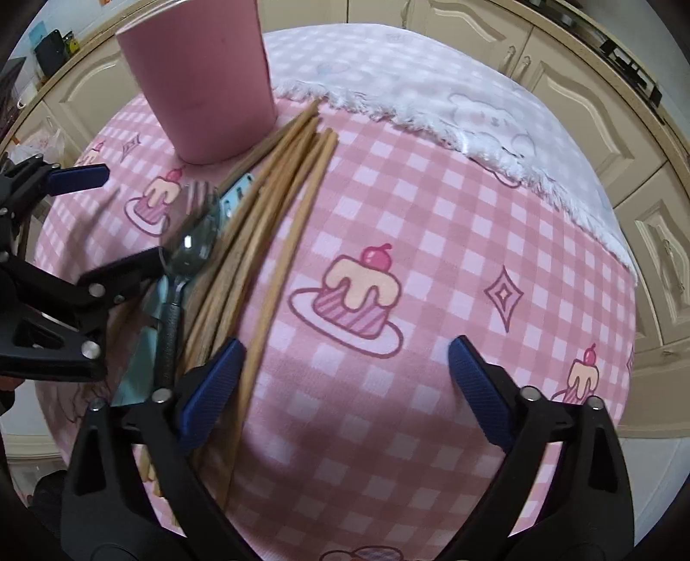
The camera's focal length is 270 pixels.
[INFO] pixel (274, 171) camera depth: 14.1 centimetres
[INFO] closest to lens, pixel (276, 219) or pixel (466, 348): Pixel (466, 348)
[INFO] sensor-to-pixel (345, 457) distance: 9.6 centimetres
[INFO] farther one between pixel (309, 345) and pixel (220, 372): Pixel (309, 345)
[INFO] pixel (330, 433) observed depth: 10.0 centimetres
